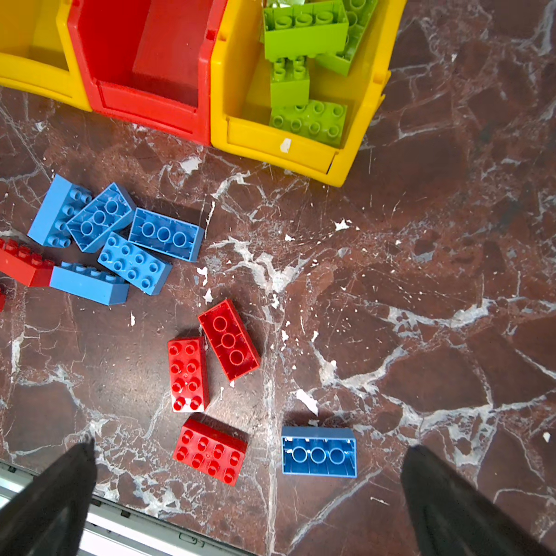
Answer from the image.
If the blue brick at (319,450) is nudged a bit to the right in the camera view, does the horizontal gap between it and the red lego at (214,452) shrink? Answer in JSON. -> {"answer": "no"}
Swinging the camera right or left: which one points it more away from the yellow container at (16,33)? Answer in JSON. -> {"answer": "right"}
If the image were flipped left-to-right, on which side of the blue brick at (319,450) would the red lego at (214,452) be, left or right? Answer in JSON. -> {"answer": "right"}
